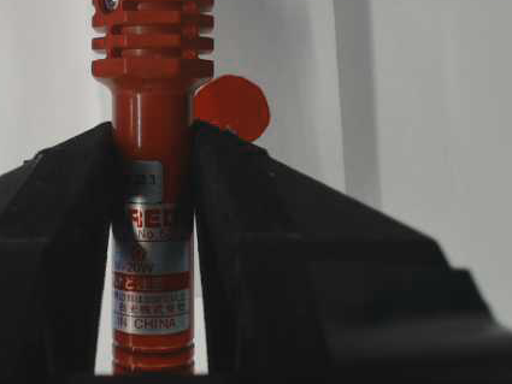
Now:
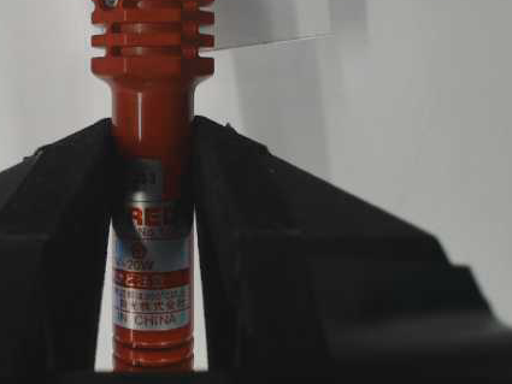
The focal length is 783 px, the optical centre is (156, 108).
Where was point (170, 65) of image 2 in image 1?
moved
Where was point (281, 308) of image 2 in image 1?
on the gripper
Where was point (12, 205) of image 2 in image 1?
on the gripper
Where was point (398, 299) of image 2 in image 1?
on the gripper
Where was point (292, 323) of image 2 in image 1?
on the gripper
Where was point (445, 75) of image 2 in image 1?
hidden
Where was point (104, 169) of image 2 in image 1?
on the gripper
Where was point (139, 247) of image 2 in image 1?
moved
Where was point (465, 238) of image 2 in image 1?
out of view
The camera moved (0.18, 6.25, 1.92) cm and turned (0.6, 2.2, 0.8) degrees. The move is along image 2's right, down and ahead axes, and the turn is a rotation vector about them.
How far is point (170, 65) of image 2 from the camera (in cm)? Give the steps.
Match in image 1: it moved, so can't triangulate
Estimated depth ~ 14.5 cm
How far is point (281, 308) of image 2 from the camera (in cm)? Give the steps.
Match in image 1: it moves with the camera, so can't triangulate
Estimated depth ~ 7.5 cm
